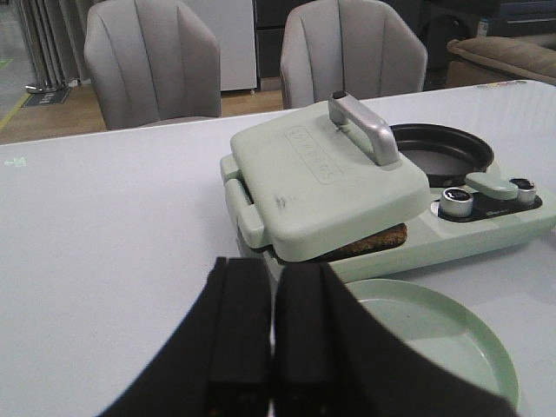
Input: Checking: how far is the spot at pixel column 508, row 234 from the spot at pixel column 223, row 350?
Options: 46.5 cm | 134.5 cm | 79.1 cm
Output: 46.5 cm
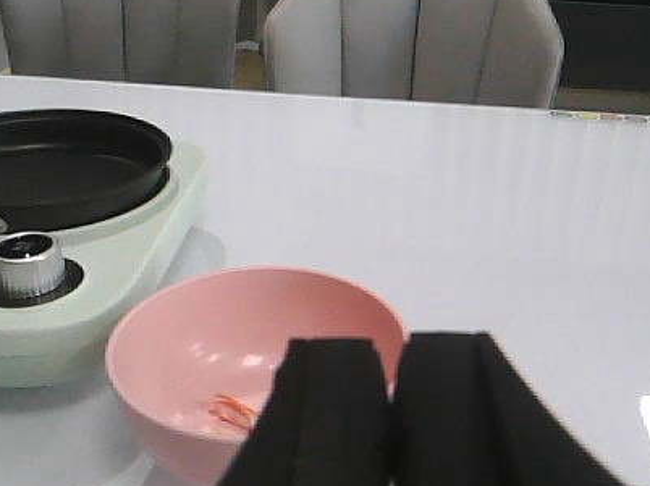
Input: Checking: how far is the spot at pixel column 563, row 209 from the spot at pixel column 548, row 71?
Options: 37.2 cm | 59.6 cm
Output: 59.6 cm
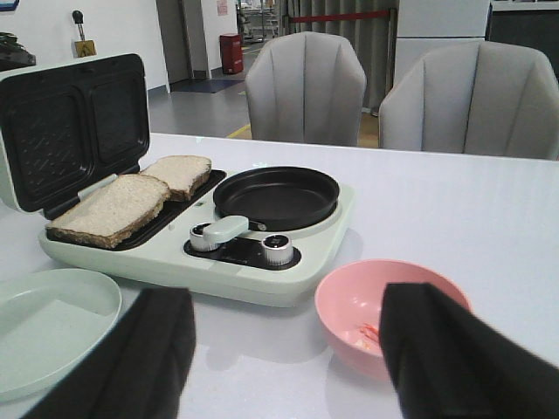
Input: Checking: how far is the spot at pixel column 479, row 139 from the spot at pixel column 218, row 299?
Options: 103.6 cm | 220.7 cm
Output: 103.6 cm
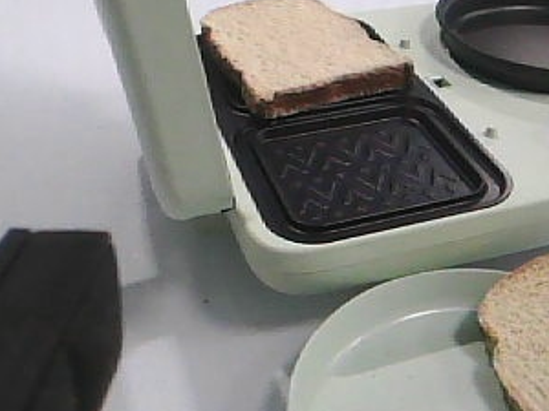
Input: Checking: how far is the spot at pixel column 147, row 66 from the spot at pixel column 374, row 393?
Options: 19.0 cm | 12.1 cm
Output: 19.0 cm
